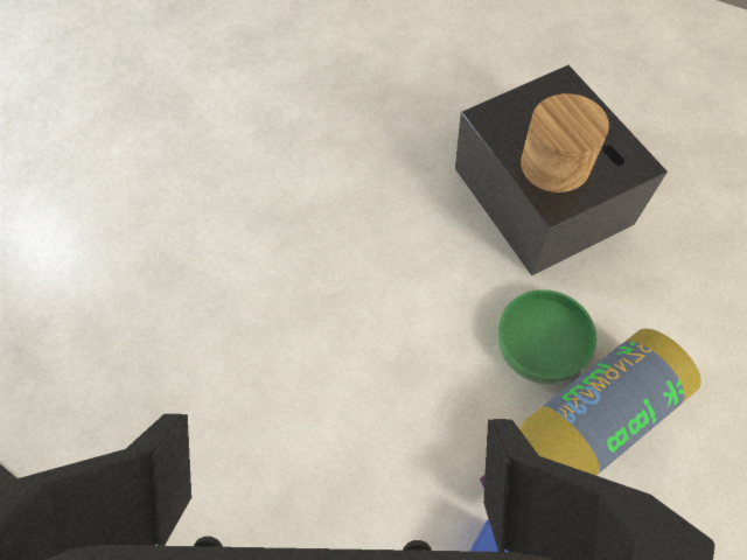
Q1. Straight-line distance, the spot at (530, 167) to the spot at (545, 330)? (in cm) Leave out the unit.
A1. 11.9

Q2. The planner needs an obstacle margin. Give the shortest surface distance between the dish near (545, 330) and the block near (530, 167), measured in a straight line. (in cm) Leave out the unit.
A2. 1.9

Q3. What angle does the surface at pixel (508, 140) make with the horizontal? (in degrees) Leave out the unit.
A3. 0

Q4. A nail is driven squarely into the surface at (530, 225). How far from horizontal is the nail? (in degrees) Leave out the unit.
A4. 0

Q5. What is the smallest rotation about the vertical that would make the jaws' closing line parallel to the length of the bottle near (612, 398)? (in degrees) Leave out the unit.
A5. 37

